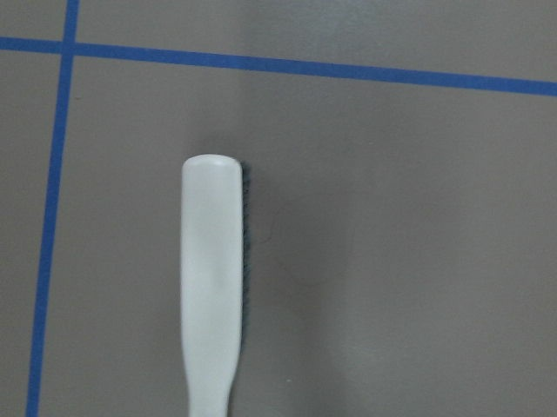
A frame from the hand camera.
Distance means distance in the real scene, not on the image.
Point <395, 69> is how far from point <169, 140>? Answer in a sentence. They're about 17.7 cm apart.
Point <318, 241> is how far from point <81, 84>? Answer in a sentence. They're about 21.9 cm apart.
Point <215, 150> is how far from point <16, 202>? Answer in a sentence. They're about 16.3 cm apart.
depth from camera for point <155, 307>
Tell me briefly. Around 31.1 cm.
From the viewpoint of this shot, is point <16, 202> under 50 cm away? Yes
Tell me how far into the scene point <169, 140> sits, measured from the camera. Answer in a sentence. That's 30.7 cm.
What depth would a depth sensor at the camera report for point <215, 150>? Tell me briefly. Depth: 30.5 cm.
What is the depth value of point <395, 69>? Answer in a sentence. The camera is 29.5 cm from point <395, 69>.
